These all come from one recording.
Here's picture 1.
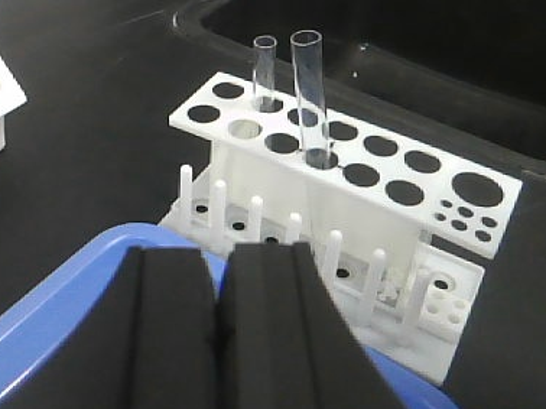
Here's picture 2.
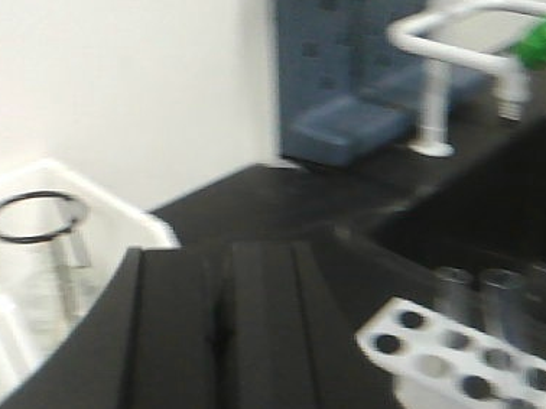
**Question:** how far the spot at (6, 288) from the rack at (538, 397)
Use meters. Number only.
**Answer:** 0.415

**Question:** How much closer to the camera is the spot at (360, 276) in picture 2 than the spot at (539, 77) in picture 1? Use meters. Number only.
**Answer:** 0.301

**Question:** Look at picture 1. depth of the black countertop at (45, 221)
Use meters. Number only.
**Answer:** 0.533

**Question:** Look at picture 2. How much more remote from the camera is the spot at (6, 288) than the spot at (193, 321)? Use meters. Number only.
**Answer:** 0.505

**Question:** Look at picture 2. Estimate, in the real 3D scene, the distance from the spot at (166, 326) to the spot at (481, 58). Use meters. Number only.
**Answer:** 0.714

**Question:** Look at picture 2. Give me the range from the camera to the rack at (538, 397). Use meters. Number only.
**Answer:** 0.469

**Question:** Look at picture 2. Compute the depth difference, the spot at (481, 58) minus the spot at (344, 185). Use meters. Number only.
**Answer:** -0.152

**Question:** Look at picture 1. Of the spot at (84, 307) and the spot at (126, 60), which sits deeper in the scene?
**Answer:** spot at (126, 60)

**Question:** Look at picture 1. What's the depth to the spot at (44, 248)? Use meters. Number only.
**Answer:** 0.515

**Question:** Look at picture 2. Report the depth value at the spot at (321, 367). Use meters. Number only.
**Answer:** 0.095

